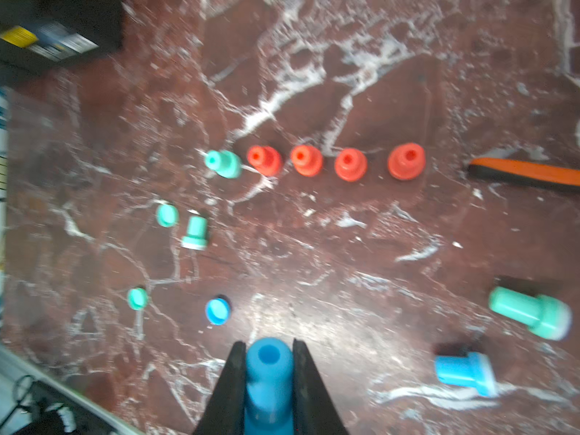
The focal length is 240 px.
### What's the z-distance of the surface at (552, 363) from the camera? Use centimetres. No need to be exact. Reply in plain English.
The z-distance from the camera to the surface at (552, 363) is 20 cm.

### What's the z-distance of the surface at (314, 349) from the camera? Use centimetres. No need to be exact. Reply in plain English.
The z-distance from the camera to the surface at (314, 349) is 25 cm.

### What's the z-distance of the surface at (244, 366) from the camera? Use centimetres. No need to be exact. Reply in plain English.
The z-distance from the camera to the surface at (244, 366) is 8 cm.

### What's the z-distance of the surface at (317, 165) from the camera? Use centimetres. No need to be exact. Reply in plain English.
The z-distance from the camera to the surface at (317, 165) is 23 cm.

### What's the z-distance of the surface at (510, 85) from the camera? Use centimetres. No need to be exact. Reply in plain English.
The z-distance from the camera to the surface at (510, 85) is 20 cm.

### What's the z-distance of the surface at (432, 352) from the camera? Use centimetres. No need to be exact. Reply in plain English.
The z-distance from the camera to the surface at (432, 352) is 22 cm.

